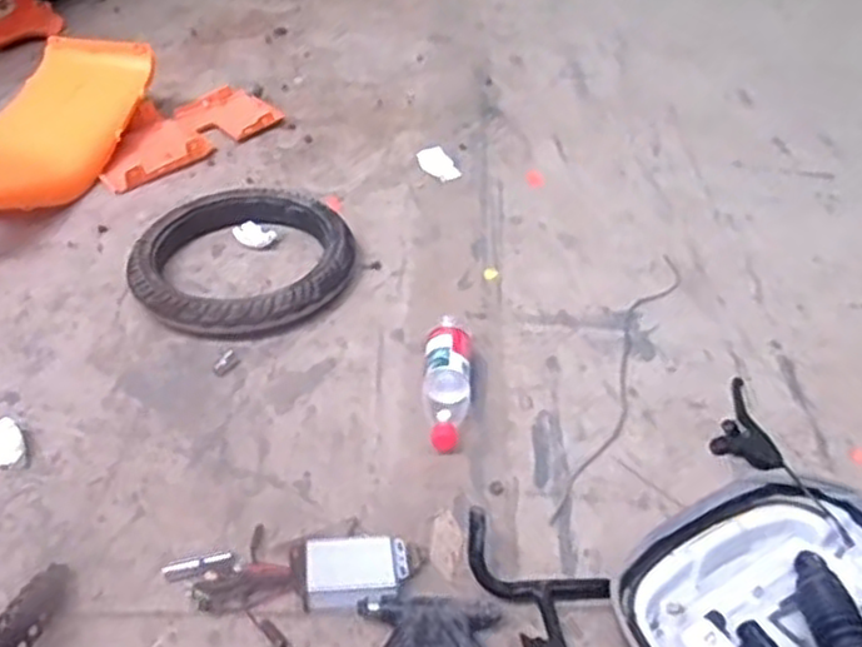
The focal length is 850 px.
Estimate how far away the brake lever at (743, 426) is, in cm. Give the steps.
Edges: (735, 376), (783, 468)
Real size ≈ 13.8 cm
Size in the image = √((783 - 735)² + (468 - 376)²) = 104 px
Depth = focal length × real size / size in the image = 850 × 13.8 / 104 = 112.8 cm
